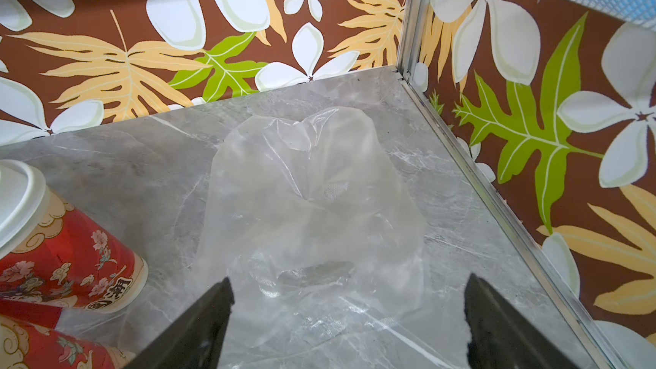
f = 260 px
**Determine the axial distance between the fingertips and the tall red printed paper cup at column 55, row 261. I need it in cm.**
8.5

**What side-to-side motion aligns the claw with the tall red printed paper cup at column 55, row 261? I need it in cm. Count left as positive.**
+23.5

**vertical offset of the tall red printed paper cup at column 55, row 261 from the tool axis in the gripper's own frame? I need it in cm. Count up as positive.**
-8.1

